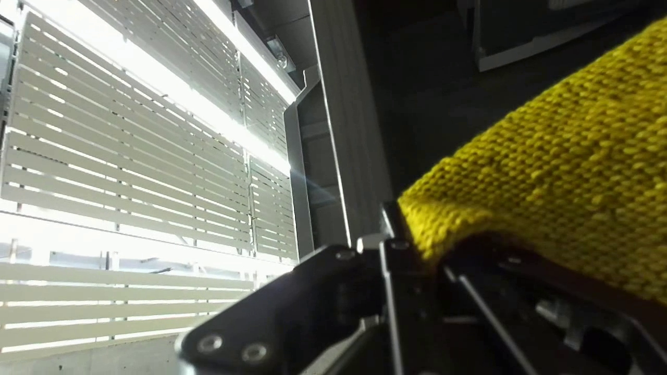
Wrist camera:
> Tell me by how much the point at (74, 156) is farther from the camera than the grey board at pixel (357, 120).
297.7 centimetres farther.
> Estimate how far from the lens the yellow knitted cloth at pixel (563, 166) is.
Roughly 12.6 centimetres.
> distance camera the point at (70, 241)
300.8 centimetres or so.
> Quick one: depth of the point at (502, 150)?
The point at (502, 150) sits about 13.5 centimetres away.
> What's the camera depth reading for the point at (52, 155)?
301.7 centimetres.
